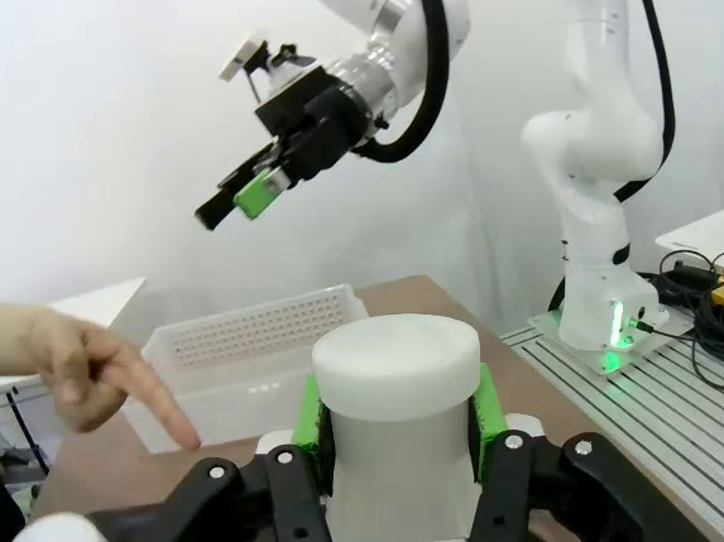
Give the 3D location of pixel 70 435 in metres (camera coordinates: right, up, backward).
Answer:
(-0.377, -0.211, -0.480)

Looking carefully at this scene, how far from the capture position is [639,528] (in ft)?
0.23

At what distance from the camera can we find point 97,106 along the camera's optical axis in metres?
1.06

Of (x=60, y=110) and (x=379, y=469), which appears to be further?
(x=60, y=110)

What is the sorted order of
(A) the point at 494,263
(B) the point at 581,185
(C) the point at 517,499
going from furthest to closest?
(A) the point at 494,263, (B) the point at 581,185, (C) the point at 517,499

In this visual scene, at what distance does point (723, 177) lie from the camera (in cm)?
144.2

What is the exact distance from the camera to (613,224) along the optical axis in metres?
0.69

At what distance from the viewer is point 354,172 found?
1.36m

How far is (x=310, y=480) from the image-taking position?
102mm

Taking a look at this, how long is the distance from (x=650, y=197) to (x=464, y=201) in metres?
0.69

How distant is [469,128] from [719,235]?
83.1 centimetres

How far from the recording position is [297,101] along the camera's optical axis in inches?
15.58

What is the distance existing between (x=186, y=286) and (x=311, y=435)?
4.068ft

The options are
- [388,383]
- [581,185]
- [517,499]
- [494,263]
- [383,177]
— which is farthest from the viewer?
[494,263]

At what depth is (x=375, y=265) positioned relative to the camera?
57.62 inches

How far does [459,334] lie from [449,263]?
1412 millimetres

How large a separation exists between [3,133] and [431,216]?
4.500 ft

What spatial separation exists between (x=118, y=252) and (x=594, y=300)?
1.20 m

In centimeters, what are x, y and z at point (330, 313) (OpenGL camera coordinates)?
(-4.5, -6.1, -65.3)

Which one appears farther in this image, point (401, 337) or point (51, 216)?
point (51, 216)

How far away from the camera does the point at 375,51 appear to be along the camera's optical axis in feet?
1.42

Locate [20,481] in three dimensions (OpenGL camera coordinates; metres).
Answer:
(-1.339, -0.820, -1.291)
